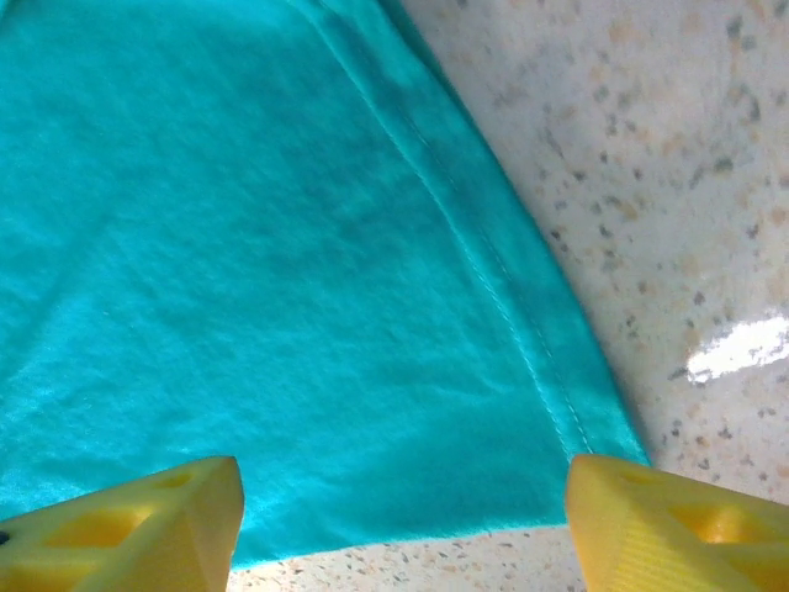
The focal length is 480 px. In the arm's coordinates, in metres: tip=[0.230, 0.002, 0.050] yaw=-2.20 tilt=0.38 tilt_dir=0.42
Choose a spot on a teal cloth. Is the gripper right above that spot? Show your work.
Teal cloth: pixel (275, 262)
Spot straight below the gripper: (451, 392)
Error right in the image: about -0.050 m
Error up in the image: about 0.033 m
Image right, in the arm's axes = (cos(yaw), sin(yaw)) = (cos(-2.20), sin(-2.20)) = (-0.589, -0.808)
Image up, in the arm's axes = (-sin(yaw), cos(yaw)) = (0.808, -0.589)
Move = error right * image right + error up * image up = -0.050 * (-0.589, -0.808) + 0.033 * (0.808, -0.589) = (0.056, 0.021) m
Target = tip + move = (0.230, 0.002) + (0.056, 0.021) = (0.286, 0.023) m
Length of the move = sqrt(0.056^2 + 0.021^2) = 0.060 m
Lined up (within 0.02 m)? 0.060 >= 0.02, so no
